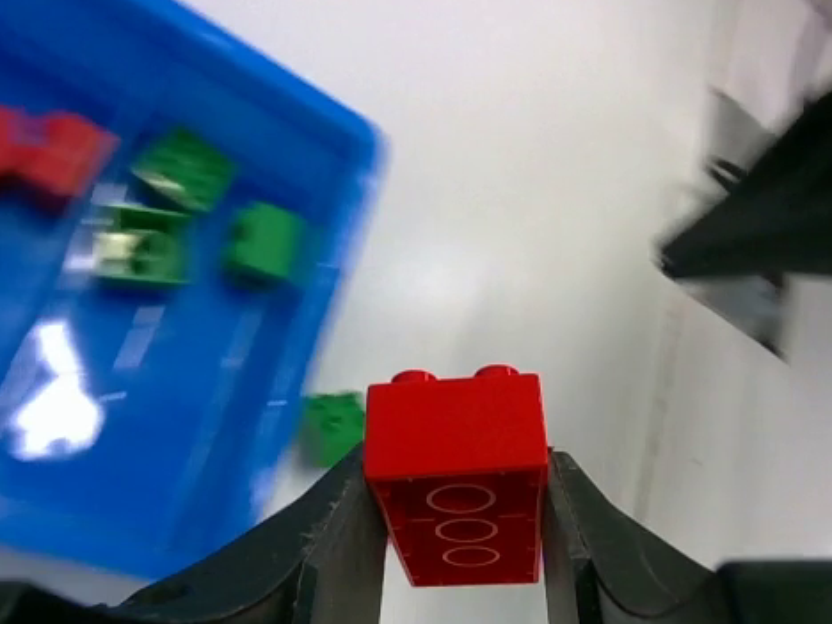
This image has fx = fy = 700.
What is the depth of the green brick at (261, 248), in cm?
31.9
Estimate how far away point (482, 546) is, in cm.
15.4
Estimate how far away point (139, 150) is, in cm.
30.7
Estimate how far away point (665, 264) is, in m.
0.238
